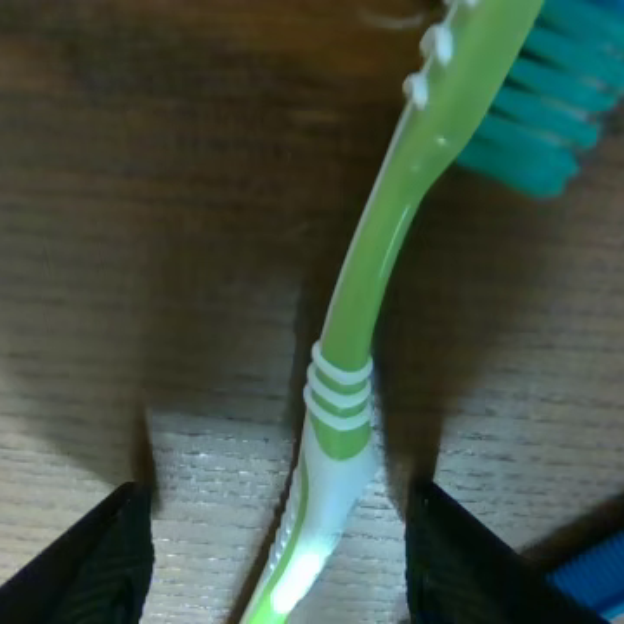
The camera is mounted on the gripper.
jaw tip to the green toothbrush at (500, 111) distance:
7.1 cm.
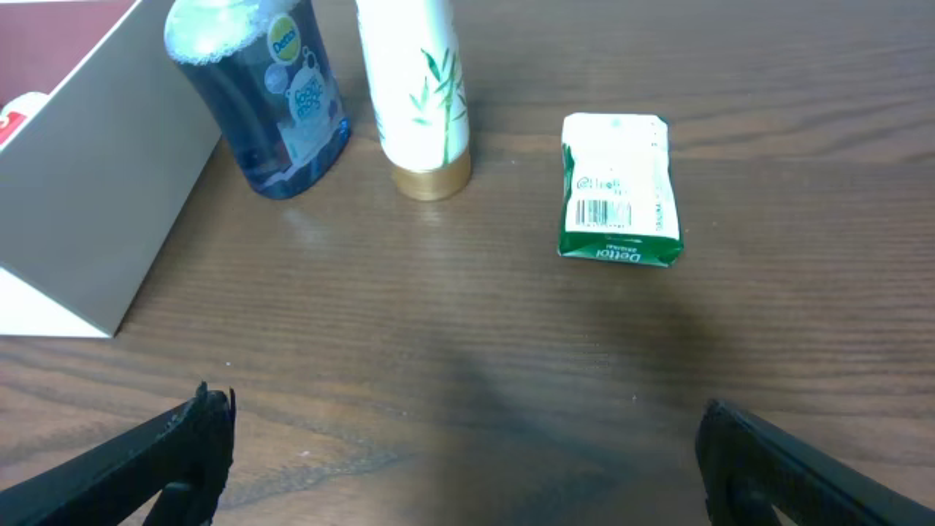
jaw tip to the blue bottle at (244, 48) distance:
20.4 cm.
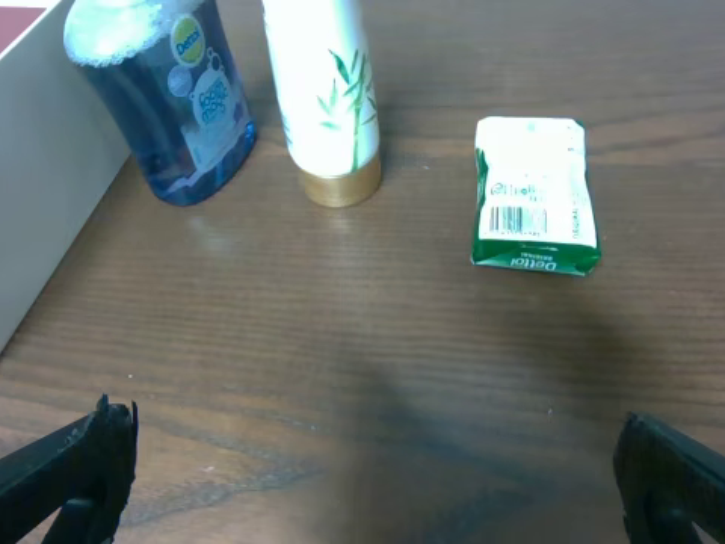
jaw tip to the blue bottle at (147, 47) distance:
20.5 cm.
